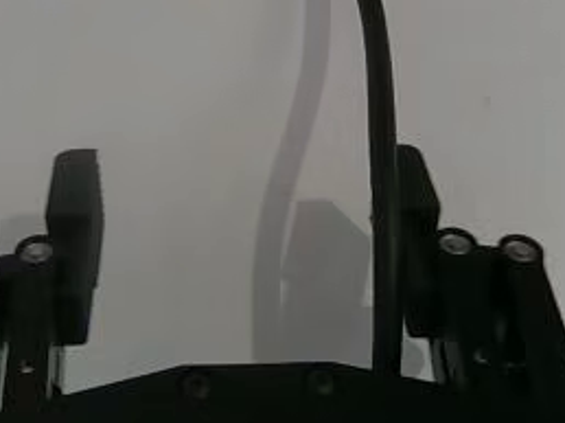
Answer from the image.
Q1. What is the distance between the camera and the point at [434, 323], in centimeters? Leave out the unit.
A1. 15.1

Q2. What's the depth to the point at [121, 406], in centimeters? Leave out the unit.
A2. 11.0

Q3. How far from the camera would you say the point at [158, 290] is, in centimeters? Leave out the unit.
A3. 18.1

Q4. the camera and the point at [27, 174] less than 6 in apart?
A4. nope

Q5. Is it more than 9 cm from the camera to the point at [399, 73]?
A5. yep

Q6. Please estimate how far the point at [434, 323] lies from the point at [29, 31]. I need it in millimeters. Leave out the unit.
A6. 113

